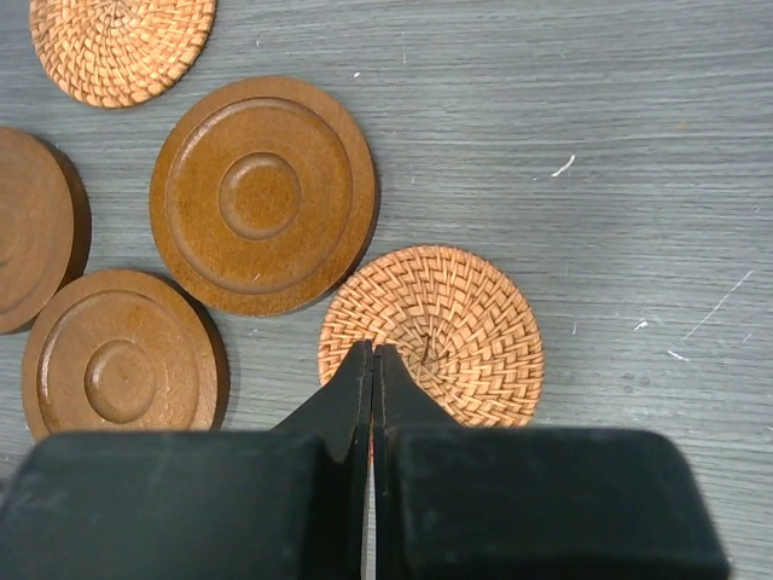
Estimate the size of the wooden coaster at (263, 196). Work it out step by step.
Actual span ≈ 10.8 cm
Opposite edges: (246, 80), (279, 312)
Span in the image = √((279 - 246)² + (312 - 80)²) = 234 px
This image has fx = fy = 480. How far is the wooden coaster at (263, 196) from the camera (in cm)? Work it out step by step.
Distance from the camera = focal length · actual span / span in the image = 480 · 10.8 / 234 = 22.2 cm
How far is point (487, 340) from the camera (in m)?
0.198
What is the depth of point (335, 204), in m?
0.208
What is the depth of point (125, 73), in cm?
23.6
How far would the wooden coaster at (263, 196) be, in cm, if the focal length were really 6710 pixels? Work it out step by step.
Distance from the camera = focal length · actual span / span in the image = 6710 · 10.8 / 234 = 309.7 cm
